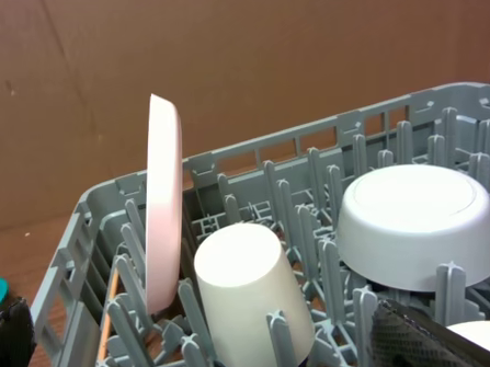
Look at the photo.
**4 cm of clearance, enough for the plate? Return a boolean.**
True

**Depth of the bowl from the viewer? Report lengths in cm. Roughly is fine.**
24 cm.

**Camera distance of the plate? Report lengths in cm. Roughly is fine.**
23 cm.

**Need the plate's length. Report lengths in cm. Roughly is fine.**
15 cm.

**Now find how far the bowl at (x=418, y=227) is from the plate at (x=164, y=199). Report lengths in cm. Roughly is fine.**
17 cm.

